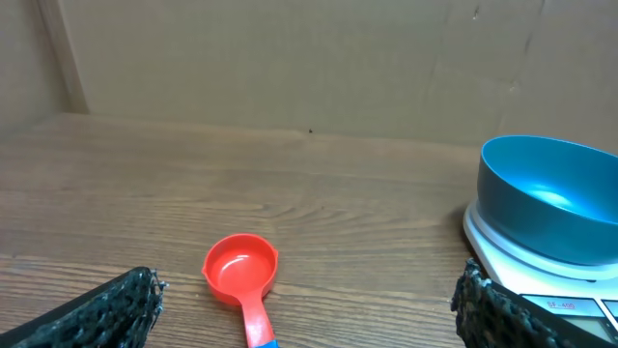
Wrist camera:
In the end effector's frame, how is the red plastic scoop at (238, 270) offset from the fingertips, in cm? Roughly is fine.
In the end effector's own frame, reaching the red plastic scoop at (238, 270) takes a move of 7 centimeters left, 14 centimeters down and 15 centimeters forward.
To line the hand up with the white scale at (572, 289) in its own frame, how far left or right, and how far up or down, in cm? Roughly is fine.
Aligning the claw with the white scale at (572, 289) in the end effector's frame takes 24 centimeters right and 14 centimeters down.
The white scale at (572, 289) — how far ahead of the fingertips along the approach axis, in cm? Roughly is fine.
Around 14 centimeters forward.
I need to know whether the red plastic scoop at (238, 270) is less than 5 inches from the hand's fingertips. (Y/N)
N
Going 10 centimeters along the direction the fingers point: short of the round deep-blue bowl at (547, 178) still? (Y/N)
Y
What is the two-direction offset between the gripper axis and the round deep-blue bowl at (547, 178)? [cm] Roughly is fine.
Aligning the claw with the round deep-blue bowl at (547, 178) in gripper coordinates takes 29 centimeters right and 10 centimeters down.
